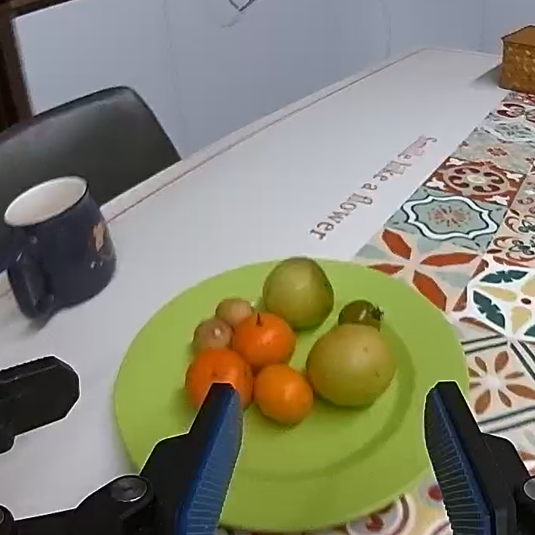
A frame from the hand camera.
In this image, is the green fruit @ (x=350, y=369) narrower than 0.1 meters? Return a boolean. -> True
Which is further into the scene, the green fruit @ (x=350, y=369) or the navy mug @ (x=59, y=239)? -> The navy mug
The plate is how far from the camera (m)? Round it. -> About 0.25 meters
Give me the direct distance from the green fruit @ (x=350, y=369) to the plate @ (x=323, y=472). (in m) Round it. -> About 0.06 meters
